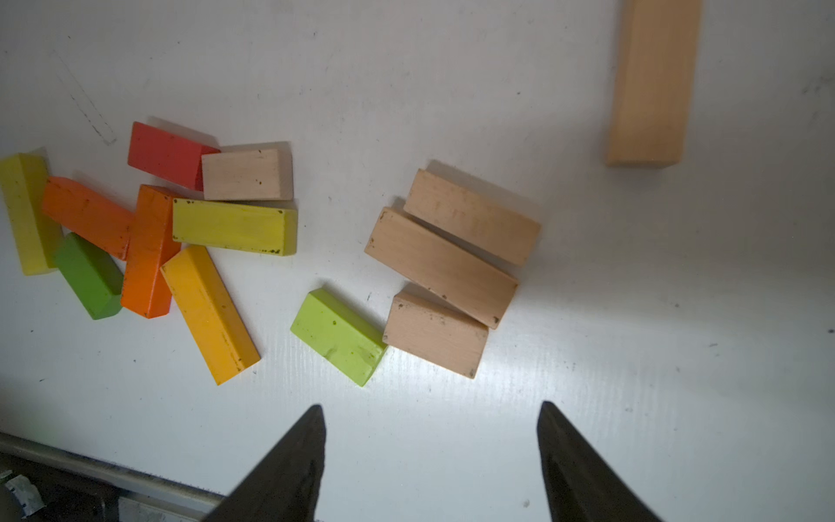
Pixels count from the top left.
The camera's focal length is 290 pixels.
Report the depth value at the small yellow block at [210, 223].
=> 0.204 meters
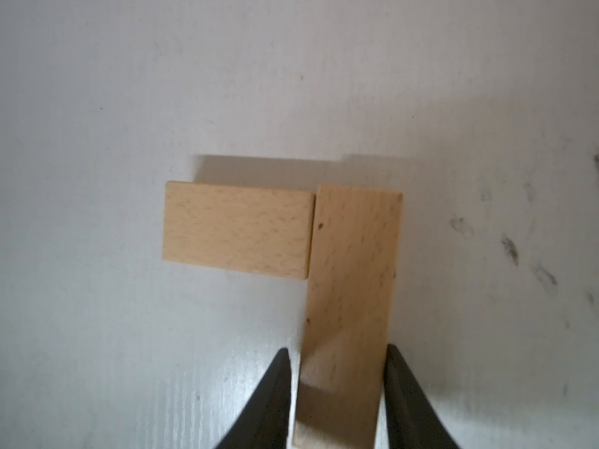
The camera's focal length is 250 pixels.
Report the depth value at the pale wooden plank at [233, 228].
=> 0.091 meters
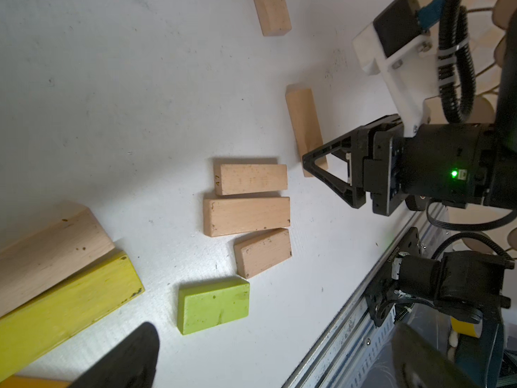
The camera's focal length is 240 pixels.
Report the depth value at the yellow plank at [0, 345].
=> 0.123 meters
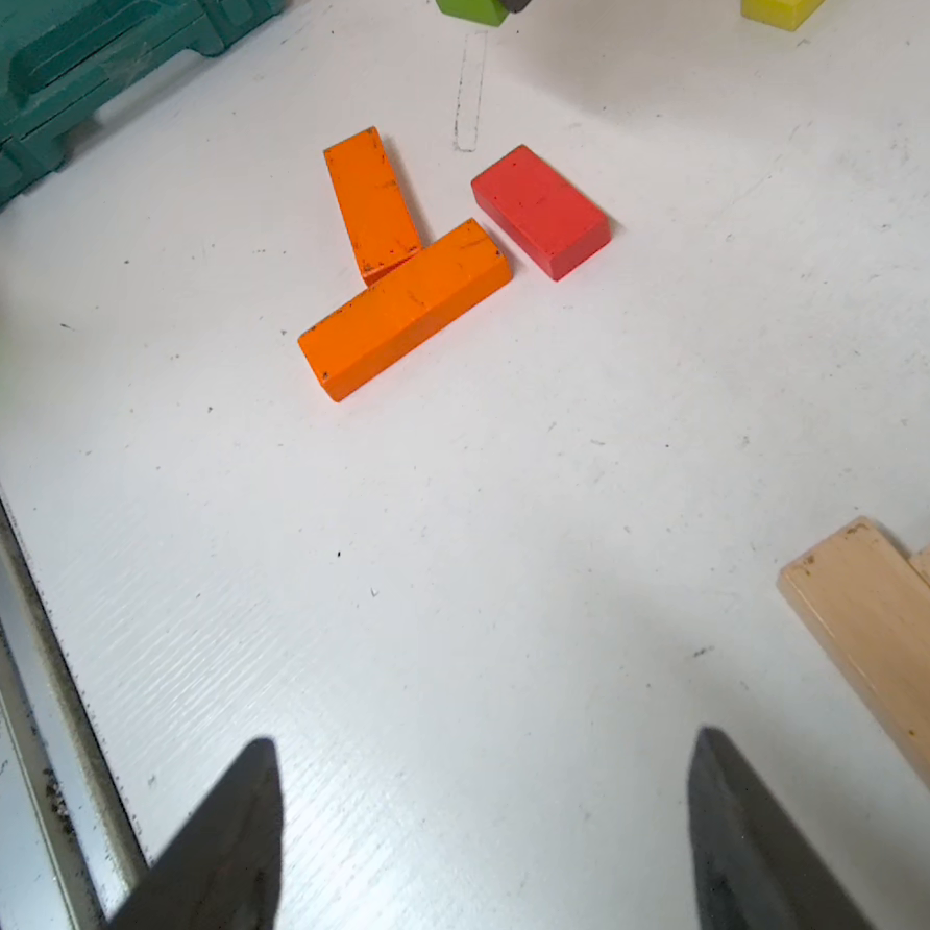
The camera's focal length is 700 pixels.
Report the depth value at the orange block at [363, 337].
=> 0.283 meters
